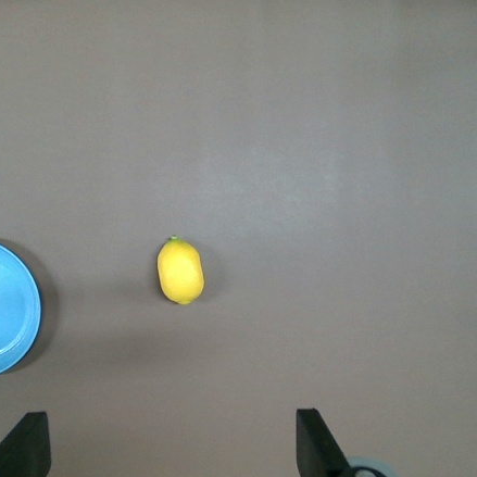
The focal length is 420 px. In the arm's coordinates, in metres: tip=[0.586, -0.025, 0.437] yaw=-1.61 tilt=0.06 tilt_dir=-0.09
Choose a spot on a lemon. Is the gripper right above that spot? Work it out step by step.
Lemon: at (180, 274)
Spot straight below the gripper: (189, 291)
Error right in the picture ≈ -0.010 m
Error up in the picture ≈ 0.024 m
Picture right, in the arm's axes = (cos(yaw), sin(yaw)) = (cos(-1.61), sin(-1.61)) = (-0.039, -0.999)
Picture up, in the arm's axes = (-sin(yaw), cos(yaw)) = (0.999, -0.039)
Move = error right × picture right + error up × picture up = -0.010 × (-0.039, -0.999) + 0.024 × (0.999, -0.039) = (0.024, 0.009) m
New position = tip + move = (0.586, -0.025) + (0.024, 0.009) = (0.610, -0.016) m
Length of the move = √(0.024² + 0.009²) = 0.026 m
Lined up (within 0.02 m)? 0.026 ≥ 0.02, so no
